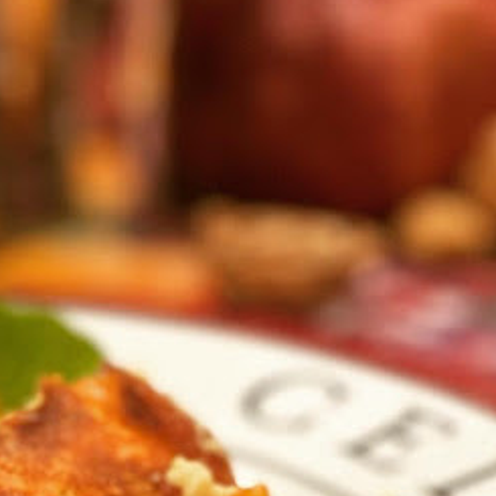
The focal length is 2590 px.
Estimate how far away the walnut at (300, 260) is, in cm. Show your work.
Edges: (193, 238), (385, 254)
True size ≈ 4.0 cm
Size in the image = √((385 − 193)² + (254 − 238)²) = 193 px
Depth = focal length × true size ÷ size in the image = 2590 × 4.0 ÷ 193 = 53.7 cm
